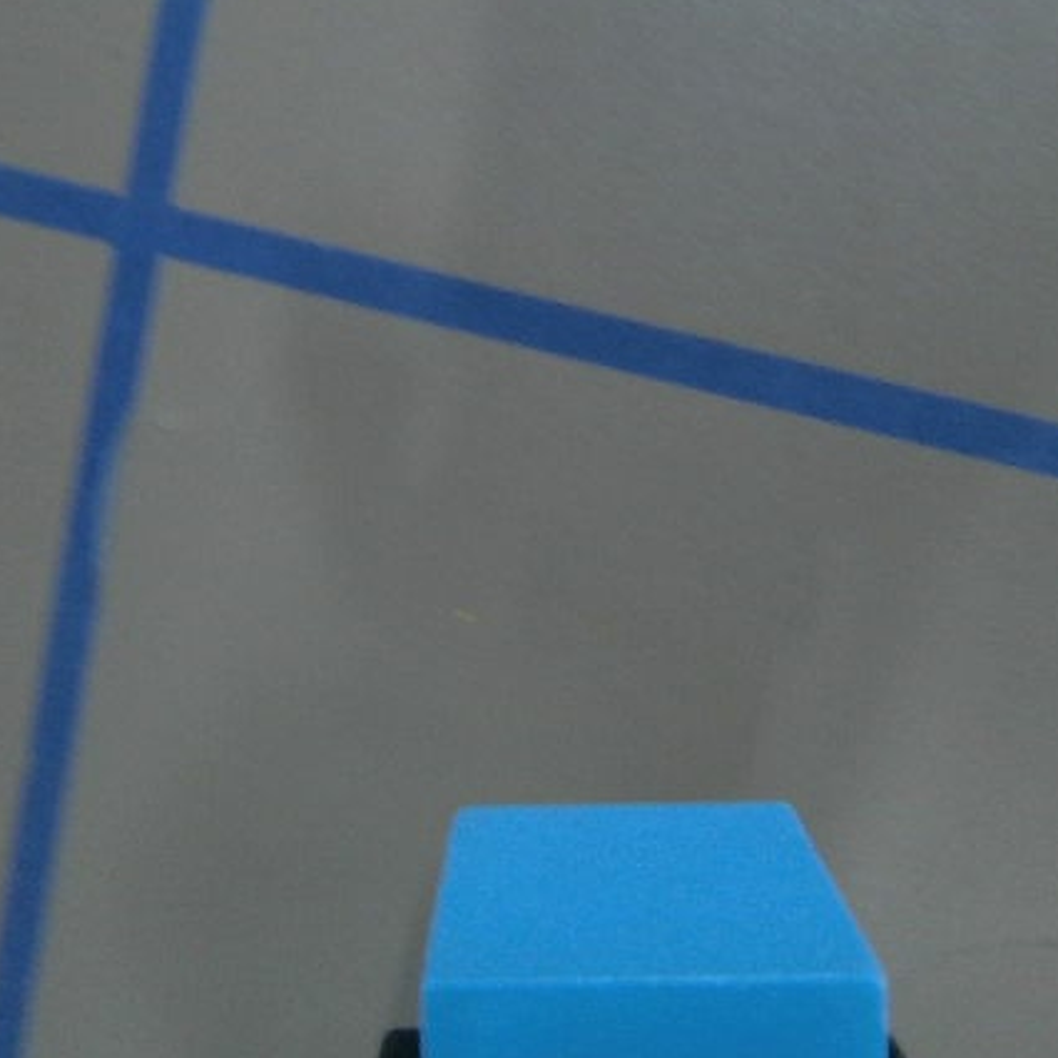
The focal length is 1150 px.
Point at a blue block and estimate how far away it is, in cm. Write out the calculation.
Pixel: (601, 932)
Endpoints: (431, 933), (860, 933)
Apparent size = 860 - 431 = 429 px
Physical size ≈ 4.8 cm
Depth = focal length · physical size / apparent size = 1150 · 4.8 / 429 = 12.9 cm
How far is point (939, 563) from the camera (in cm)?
22.9
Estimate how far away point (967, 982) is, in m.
0.234
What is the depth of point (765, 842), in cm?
14.9
